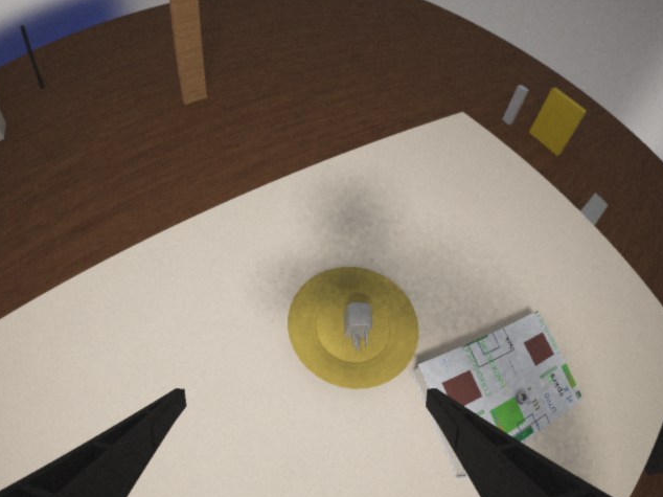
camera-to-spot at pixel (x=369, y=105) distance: 84.2 inches.
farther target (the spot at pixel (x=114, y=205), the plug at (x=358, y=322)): The spot at pixel (x=114, y=205).
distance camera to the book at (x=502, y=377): 13.5 inches.
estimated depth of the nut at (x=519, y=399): 12.7 inches.
